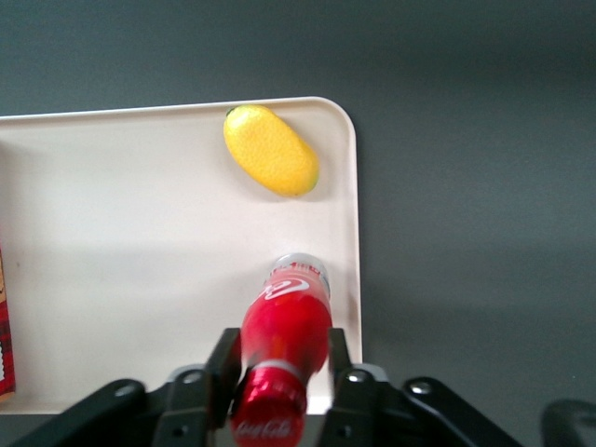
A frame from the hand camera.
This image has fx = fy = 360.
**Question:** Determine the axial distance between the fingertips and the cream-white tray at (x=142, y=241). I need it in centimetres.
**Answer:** 16.4

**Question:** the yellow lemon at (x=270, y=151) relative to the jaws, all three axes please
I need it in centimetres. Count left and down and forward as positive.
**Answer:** [1.4, -9.2, 11.6]

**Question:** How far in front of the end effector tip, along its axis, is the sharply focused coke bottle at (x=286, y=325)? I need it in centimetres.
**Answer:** 0.6

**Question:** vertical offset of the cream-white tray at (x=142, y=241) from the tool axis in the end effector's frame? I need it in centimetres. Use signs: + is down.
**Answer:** -1.7

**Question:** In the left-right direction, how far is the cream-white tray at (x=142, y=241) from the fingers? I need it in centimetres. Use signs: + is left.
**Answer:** 13.3

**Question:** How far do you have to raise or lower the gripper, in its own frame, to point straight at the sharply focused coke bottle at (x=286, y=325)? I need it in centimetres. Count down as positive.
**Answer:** -0.7

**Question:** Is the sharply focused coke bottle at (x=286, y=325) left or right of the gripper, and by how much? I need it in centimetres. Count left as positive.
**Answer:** -0.3

